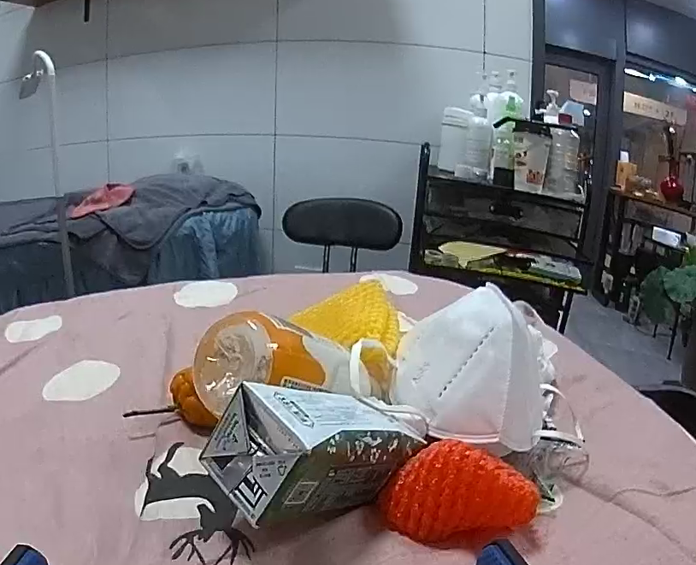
[request] the point at (129, 523) vs the point at (339, 262), which is further away
[A] the point at (339, 262)
[B] the point at (129, 523)
[reply] A
[request] So how far away from us is the point at (489, 55) in this picture?
[A] 136.7cm
[B] 462.5cm
[C] 251.4cm
[D] 74.3cm
[reply] A
[request] does the camera sit more than 70cm from the point at (640, 414)
[A] Yes
[B] No
[reply] B
[request] How much distance separates the camera from the point at (373, 304)?
[A] 37.5cm
[B] 17.6cm
[reply] A
[request] What's the distance to the point at (132, 112) from the camera position?
[A] 158.7cm
[B] 245.2cm
[C] 102.7cm
[D] 378.8cm
[reply] A
[request] Report the depth value at the point at (166, 348).
[A] 141.8cm
[B] 95.2cm
[C] 63.9cm
[D] 42.9cm
[reply] D
[request] Find the distance between the point at (129, 523) and the point at (166, 348).
[A] 54.8cm
[B] 35.1cm
[C] 85.4cm
[D] 22.5cm
[reply] D
